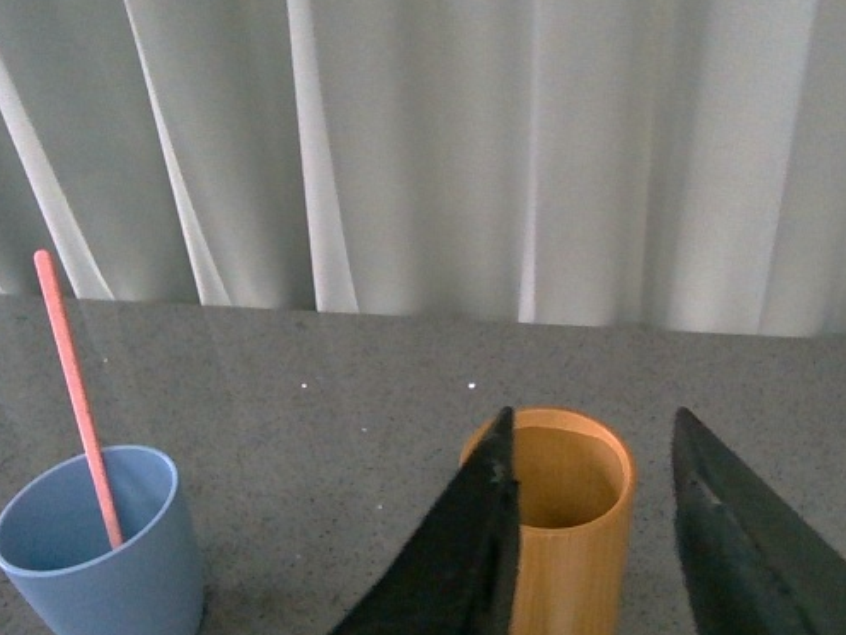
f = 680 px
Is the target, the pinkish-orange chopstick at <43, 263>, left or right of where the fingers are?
Left.
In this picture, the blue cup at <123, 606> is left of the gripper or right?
Left.
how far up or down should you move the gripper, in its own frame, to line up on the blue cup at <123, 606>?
Down: 22.2 cm.
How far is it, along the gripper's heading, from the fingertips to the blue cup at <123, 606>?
11.7 cm.
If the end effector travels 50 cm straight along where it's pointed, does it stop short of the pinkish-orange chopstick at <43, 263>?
No.
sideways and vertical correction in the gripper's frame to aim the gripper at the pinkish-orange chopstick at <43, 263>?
Left: 24.9 cm, down: 9.4 cm.
